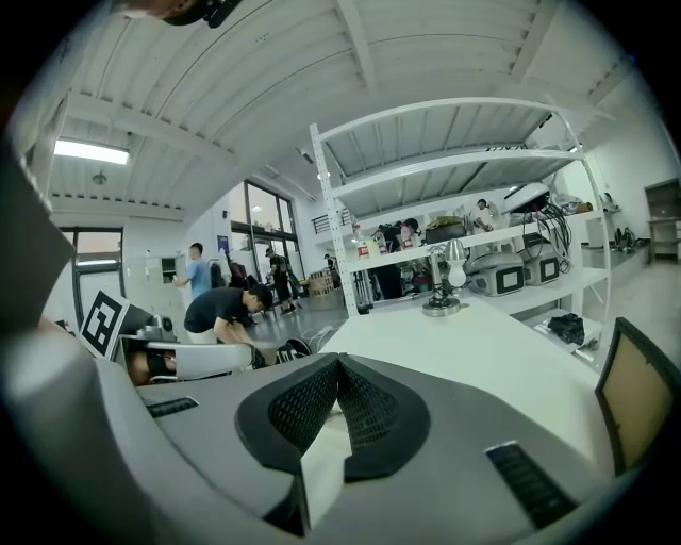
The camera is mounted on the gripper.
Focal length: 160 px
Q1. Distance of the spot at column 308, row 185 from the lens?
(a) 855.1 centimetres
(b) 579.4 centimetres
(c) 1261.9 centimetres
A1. (b)

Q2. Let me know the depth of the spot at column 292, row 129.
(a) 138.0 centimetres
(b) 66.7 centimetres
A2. (a)

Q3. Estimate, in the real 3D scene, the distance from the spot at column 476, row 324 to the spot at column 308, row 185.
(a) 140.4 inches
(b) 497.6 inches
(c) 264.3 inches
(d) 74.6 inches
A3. (c)

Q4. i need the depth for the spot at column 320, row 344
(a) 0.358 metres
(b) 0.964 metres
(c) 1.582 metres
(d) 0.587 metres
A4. (c)

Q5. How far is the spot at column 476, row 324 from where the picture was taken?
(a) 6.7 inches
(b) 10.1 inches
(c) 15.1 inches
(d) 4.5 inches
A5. (c)

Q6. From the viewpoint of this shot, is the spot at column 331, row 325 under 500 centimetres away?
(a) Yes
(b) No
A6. (a)

